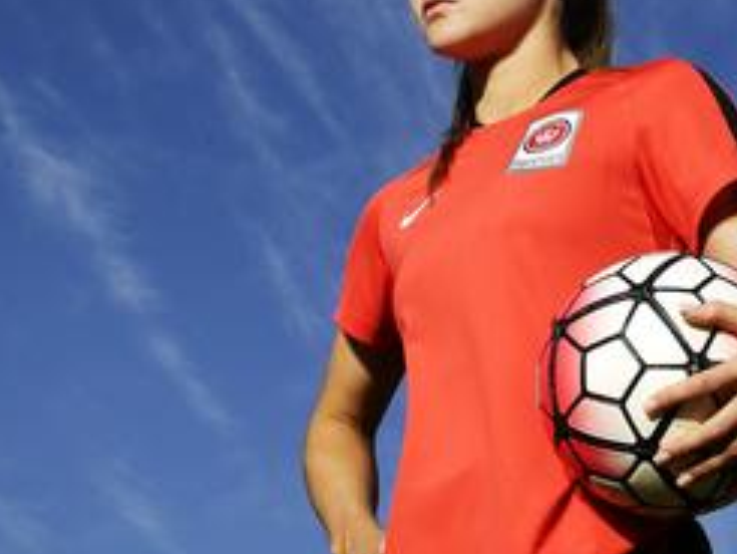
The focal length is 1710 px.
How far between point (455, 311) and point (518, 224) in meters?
0.21

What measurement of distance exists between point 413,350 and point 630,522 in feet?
2.28

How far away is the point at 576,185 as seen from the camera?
3305 millimetres

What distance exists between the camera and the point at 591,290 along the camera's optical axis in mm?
3023

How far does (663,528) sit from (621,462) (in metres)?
0.22

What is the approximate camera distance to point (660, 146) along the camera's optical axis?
10.7ft

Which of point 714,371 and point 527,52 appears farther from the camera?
point 527,52

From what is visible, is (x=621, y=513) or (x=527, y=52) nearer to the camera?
(x=621, y=513)

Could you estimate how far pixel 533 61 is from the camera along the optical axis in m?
3.83

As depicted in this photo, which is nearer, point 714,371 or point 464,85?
point 714,371

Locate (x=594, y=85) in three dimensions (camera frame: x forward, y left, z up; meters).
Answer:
(3.56, -0.47, 0.40)

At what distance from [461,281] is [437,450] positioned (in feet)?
1.12

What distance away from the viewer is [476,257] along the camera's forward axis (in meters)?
3.34

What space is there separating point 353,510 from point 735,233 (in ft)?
3.63

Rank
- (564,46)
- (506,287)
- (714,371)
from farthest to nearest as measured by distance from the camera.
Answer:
(564,46) → (506,287) → (714,371)

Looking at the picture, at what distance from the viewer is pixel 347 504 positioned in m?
3.78

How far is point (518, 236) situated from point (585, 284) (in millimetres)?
247

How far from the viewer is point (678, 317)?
9.37 ft

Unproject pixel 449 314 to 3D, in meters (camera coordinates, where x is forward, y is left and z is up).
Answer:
(3.37, -0.16, -0.07)

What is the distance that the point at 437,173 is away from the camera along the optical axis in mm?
3791

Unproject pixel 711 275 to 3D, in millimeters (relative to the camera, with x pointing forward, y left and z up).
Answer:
(2931, -593, 3)

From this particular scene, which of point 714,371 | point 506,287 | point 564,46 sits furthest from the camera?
point 564,46

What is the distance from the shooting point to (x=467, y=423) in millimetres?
3202
